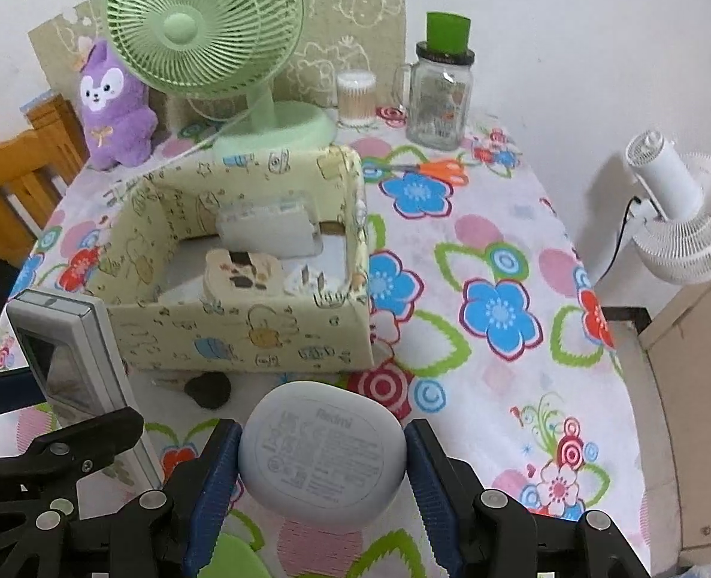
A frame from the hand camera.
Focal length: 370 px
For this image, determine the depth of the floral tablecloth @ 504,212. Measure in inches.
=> 15.5 in.
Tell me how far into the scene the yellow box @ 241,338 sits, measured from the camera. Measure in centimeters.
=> 22.3 cm.
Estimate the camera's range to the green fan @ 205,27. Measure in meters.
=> 0.251 m.
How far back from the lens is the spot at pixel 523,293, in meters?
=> 0.327 m.
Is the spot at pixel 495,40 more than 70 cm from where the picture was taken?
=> No.
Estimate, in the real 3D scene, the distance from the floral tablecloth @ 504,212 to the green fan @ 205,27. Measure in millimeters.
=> 363 mm.
